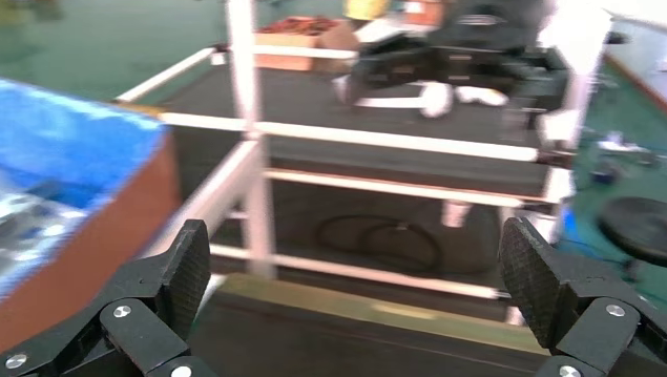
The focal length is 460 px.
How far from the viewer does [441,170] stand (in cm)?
101.1

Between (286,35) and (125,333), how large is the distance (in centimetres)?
176.5

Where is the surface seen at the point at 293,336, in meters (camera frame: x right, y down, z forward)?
(-0.050, 0.186, 0.563)

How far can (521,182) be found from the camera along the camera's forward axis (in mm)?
978

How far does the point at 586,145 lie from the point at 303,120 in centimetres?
240.6

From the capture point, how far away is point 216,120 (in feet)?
4.08

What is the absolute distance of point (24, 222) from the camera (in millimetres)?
367

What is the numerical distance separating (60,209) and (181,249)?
1.036 feet

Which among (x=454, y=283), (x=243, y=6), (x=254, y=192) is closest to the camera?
(x=243, y=6)

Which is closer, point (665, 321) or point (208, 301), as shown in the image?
point (665, 321)

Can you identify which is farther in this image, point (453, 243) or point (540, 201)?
point (453, 243)

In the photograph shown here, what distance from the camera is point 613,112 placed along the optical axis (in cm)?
345.6

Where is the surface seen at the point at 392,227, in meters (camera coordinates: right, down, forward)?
(0.188, 0.127, 1.480)

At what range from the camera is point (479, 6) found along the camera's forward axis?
35.3 cm

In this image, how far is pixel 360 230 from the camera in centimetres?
146.1

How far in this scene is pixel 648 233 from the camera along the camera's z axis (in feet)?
4.28

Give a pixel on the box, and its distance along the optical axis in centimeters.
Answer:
(16, 131), 43.3 centimeters

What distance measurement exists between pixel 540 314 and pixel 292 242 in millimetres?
1292
